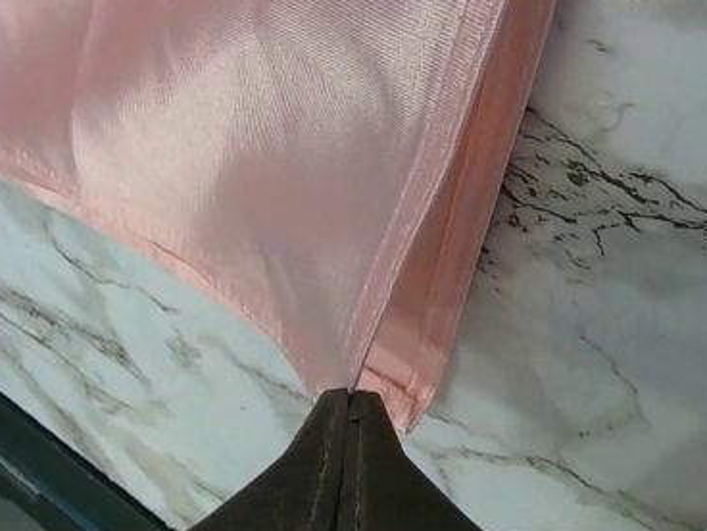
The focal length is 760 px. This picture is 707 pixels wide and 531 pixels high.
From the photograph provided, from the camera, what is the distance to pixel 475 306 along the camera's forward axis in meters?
0.161

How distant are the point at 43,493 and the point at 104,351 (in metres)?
0.197

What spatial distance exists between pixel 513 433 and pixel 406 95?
0.279 ft

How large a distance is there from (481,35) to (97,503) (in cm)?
35.3

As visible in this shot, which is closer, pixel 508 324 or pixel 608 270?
pixel 608 270

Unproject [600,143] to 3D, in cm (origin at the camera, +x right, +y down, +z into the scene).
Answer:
(4.1, -2.0, 12.5)

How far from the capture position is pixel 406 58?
0.134 m

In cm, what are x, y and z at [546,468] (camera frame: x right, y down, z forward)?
(4.6, 4.8, 17.6)

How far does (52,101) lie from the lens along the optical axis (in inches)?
8.09

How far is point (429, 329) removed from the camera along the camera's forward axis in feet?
0.549

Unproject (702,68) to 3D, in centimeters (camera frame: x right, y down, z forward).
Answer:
(5.1, -2.9, 10.9)

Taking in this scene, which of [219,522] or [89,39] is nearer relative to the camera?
[219,522]

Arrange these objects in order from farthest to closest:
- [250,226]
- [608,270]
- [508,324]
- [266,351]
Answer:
[266,351] > [250,226] > [508,324] > [608,270]

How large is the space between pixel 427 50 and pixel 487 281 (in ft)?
0.163

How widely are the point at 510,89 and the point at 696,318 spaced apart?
0.171 feet

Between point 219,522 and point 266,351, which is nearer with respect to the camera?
point 219,522

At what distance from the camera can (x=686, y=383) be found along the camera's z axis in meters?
0.140

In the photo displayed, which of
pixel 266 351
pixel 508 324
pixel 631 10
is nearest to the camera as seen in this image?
pixel 631 10

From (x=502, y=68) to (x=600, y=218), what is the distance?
0.032 meters

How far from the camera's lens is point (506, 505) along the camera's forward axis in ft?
0.631

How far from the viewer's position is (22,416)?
391 millimetres

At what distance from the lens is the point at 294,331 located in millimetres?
193

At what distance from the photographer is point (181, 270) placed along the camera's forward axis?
0.706ft
